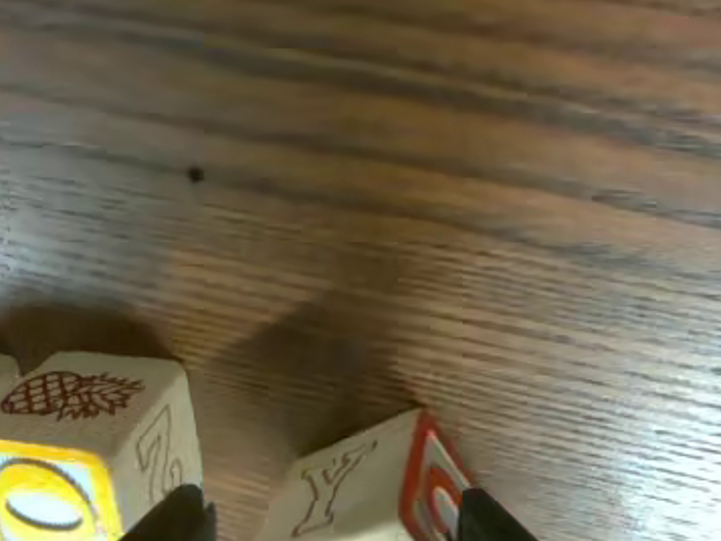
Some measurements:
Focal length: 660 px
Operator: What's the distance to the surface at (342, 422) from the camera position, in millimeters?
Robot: 128 mm
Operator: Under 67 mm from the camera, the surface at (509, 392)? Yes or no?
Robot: no
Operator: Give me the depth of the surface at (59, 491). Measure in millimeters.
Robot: 109 mm
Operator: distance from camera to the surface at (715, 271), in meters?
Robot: 0.105 m
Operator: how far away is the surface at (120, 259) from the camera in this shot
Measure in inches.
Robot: 4.9 in
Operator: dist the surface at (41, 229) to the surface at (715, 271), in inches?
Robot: 4.8 in
